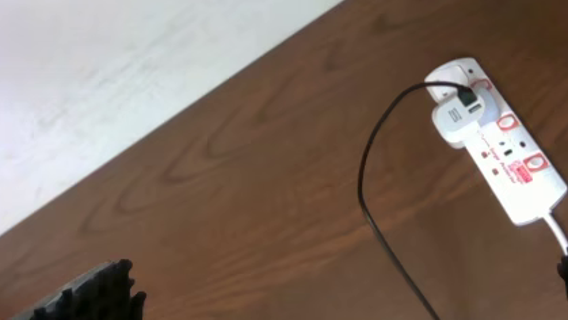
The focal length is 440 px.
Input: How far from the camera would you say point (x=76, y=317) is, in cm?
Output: about 8.0cm
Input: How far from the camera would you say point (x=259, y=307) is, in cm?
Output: about 59.2cm
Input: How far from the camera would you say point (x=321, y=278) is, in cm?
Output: about 55.5cm
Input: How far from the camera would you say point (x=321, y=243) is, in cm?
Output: about 56.8cm
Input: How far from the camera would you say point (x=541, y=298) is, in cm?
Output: about 42.1cm
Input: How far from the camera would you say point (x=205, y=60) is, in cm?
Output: about 69.7cm
